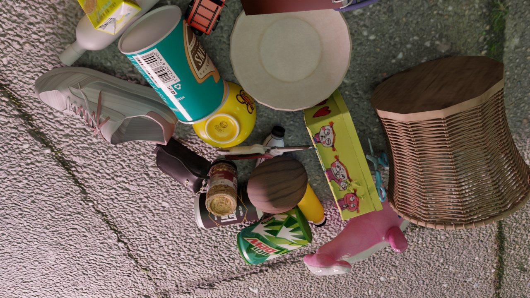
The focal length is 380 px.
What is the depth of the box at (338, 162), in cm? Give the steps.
Edge pixels: (320, 102), (363, 213)
Actual size parallel to the image plane ≈ 21.1 cm
Apparent size = sqrt((363 - 320)^2 + (213 - 102)^2) = 119 px
Distance from the camera = focal length * actual size / apparent size = 380 * 21.1 / 119 = 67.4 cm
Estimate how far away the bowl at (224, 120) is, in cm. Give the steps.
Edge pixels: (248, 94), (209, 144)
Actual size parallel to the image plane ≈ 11.0 cm
Apparent size = sqrt((248 - 209)^2 + (144 - 94)^2) = 63 px
Distance from the camera = focal length * actual size / apparent size = 380 * 11.0 / 63 = 66.3 cm
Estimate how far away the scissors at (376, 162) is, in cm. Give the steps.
Edge pixels: (368, 139), (386, 194)
Actual size parallel to the image plane ≈ 10.9 cm
Apparent size = sqrt((386 - 368)^2 + (194 - 139)^2) = 58 px
Distance from the camera = focal length * actual size / apparent size = 380 * 10.9 / 58 = 71.4 cm
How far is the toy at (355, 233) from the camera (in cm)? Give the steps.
Edge pixels: (310, 271), (405, 220)
Actual size parallel to the image plane ≈ 21.9 cm
Apparent size = sqrt((405 - 310)^2 + (271 - 220)^2) = 108 px
Distance from the camera = focal length * actual size / apparent size = 380 * 21.9 / 108 = 77.1 cm
